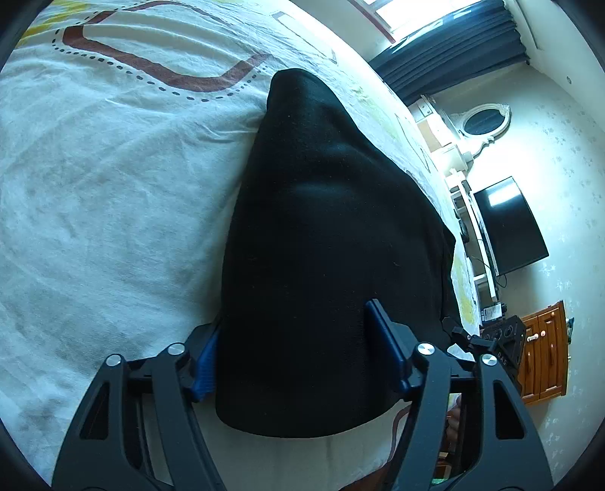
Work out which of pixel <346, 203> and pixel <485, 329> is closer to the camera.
Pixel <346, 203>, I think.
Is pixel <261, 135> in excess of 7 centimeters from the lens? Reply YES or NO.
YES.
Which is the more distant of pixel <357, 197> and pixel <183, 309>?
The farther one is pixel <357, 197>.
